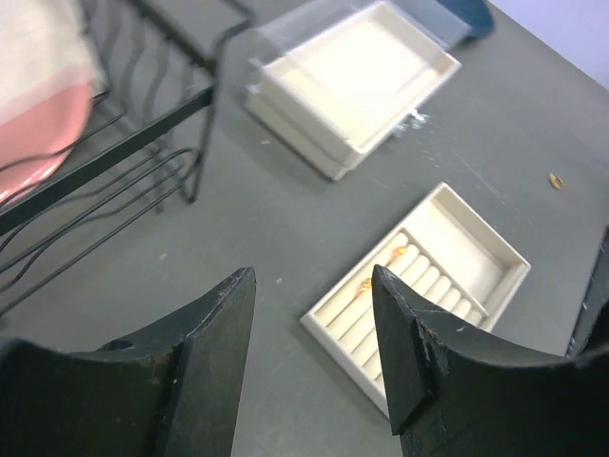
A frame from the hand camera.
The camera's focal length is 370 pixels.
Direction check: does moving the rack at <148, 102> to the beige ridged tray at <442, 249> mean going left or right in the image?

Right.

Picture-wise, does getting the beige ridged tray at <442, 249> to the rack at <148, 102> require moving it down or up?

Up.

